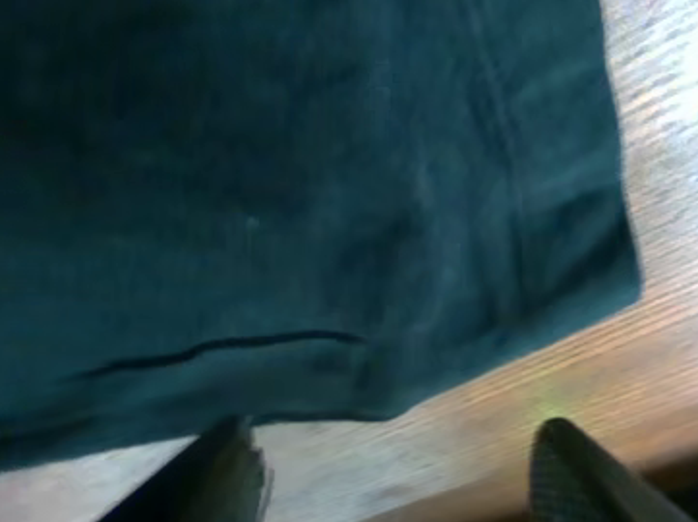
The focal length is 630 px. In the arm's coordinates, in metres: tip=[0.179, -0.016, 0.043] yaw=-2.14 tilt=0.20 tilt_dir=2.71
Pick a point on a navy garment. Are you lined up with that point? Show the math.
Navy garment: pixel (202, 161)
Where the gripper would land: (386, 231)
Error right in the picture ≈ -0.038 m
Error up in the picture ≈ 0.017 m
Picture right, in the arm's axes = (cos(yaw), sin(yaw)) = (cos(-2.14), sin(-2.14)) = (-0.539, -0.842)
Picture up, in the arm's axes = (-sin(yaw), cos(yaw)) = (0.842, -0.539)
Move = error right · picture right + error up · picture up = -0.038 · (-0.539, -0.842) + 0.017 · (0.842, -0.539) = (0.035, 0.023) m
Goal = tip + move = (0.179, -0.016) + (0.035, 0.023) = (0.214, 0.007) m
Length of the move = √(0.035² + 0.023²) = 0.042 m
Lined up (within 0.02 m)? 0.042 ≥ 0.02, so no
